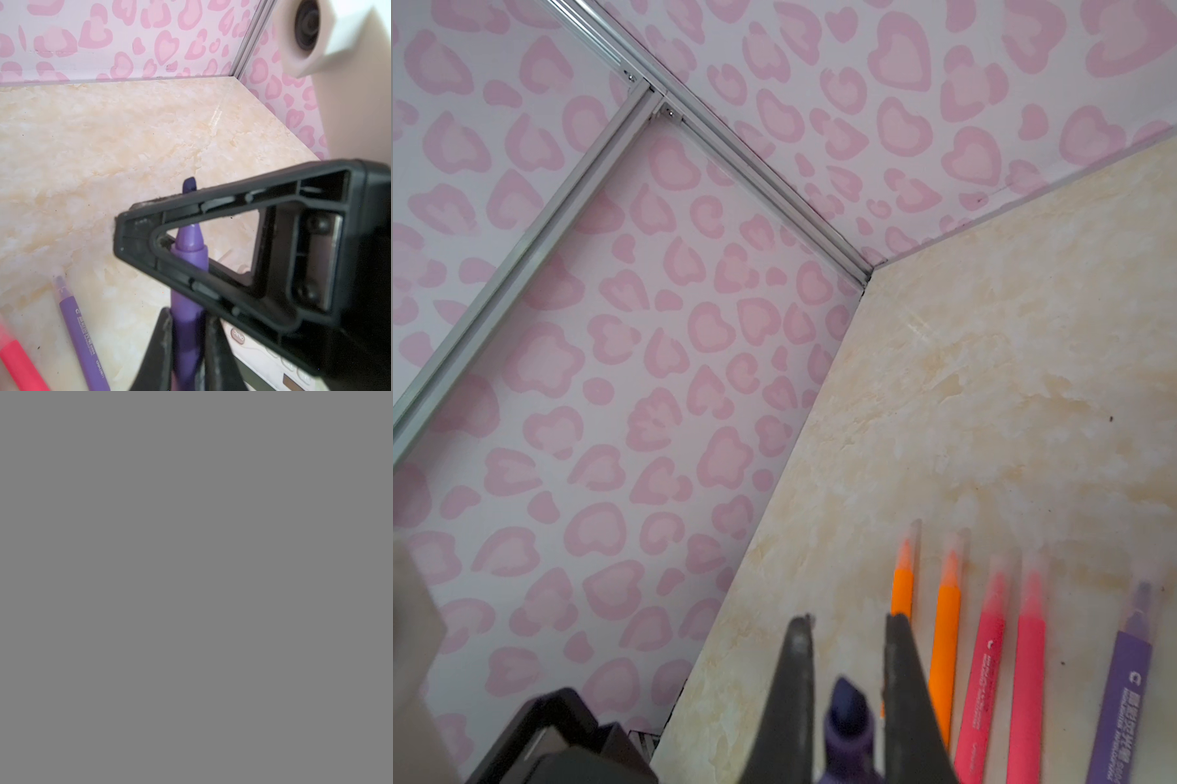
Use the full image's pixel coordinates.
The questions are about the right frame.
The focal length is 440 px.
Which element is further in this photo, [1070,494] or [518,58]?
[518,58]

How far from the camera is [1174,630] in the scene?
18.9 centimetres

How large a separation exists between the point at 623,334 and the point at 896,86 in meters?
0.448

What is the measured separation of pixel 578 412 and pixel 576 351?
0.243 feet

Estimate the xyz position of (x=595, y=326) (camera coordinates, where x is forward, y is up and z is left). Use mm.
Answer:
(623, 81, 246)

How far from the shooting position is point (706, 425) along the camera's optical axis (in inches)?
26.73

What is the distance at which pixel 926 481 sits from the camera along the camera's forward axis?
1.246 feet

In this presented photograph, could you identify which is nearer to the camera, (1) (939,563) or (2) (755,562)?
(1) (939,563)

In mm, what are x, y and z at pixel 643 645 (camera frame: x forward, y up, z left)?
(635, -327, 189)

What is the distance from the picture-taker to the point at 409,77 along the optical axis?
0.553 meters

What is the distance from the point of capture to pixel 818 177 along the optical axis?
0.654m

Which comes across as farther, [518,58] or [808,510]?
[518,58]

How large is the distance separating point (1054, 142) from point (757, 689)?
0.602 m

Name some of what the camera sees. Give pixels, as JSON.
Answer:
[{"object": "surface nearby wearing clear caps", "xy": [997, 574]}]

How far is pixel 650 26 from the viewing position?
588 mm

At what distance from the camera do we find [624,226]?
64.0 cm

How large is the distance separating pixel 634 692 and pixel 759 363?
463 mm

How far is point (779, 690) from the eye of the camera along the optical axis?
0.073 m
